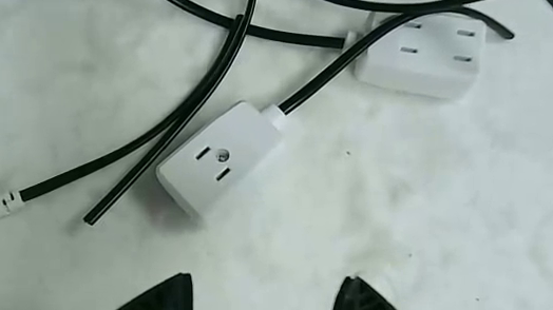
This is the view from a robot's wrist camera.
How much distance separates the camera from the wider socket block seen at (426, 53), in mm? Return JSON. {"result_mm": 197}
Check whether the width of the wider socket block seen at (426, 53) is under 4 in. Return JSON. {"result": true}
